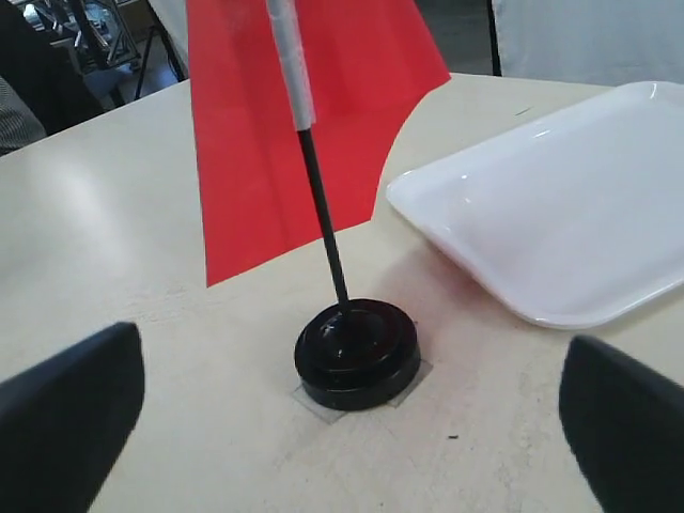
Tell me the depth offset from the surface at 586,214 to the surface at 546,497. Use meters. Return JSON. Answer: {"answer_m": -0.139}
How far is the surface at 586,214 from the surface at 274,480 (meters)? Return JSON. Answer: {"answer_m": 0.252}
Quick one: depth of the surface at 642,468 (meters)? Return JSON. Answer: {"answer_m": 0.092}
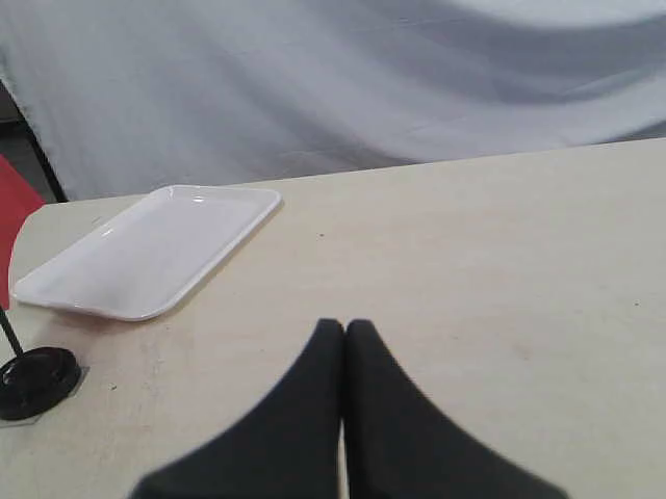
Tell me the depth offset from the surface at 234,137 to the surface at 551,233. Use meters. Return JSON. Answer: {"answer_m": -0.656}
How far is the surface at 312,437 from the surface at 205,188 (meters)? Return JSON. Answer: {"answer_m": 0.678}
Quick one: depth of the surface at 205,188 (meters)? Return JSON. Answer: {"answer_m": 0.718}
